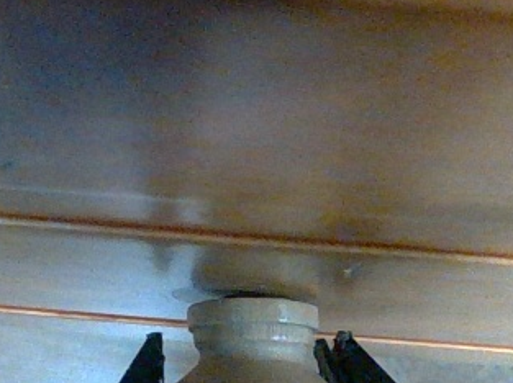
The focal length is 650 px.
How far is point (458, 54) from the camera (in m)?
0.044
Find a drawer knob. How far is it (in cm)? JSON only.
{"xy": [256, 380], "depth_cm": 8.2}
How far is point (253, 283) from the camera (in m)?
0.095
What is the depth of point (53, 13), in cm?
4.5
